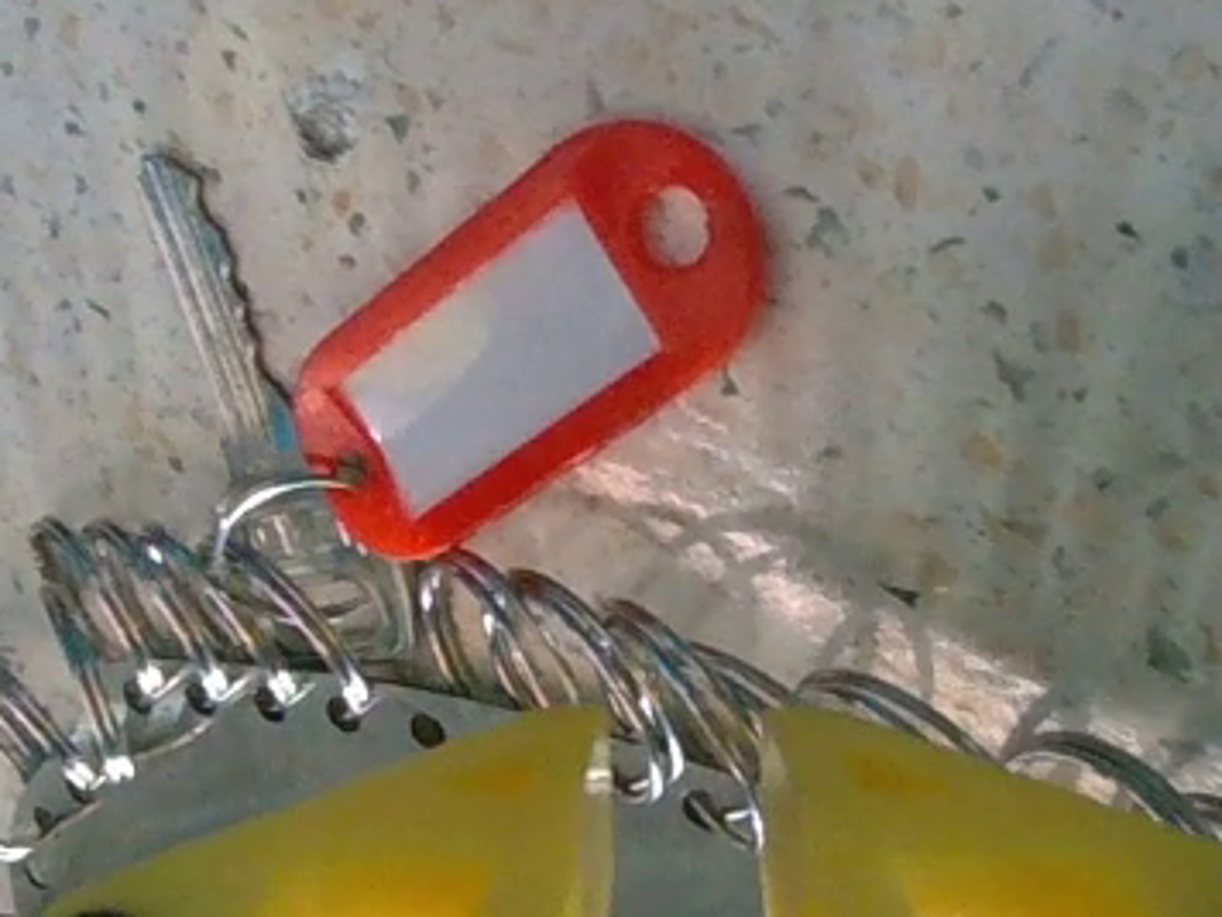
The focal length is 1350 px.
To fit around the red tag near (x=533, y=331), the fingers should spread 0.022 m.
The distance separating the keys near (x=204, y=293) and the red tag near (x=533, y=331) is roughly 0.038 m.
